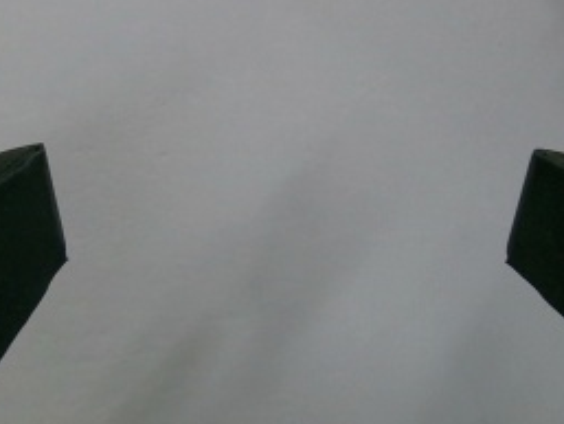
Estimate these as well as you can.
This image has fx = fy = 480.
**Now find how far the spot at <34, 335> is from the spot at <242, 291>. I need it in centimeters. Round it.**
It's about 7 centimeters.

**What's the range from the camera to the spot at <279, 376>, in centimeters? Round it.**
Looks like 16 centimeters.

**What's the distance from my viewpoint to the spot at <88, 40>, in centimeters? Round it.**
21 centimeters.

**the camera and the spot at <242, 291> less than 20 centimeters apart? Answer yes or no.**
yes

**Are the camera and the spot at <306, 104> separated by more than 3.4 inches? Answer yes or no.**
yes

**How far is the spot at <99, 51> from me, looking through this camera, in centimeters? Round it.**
21 centimeters from the camera.

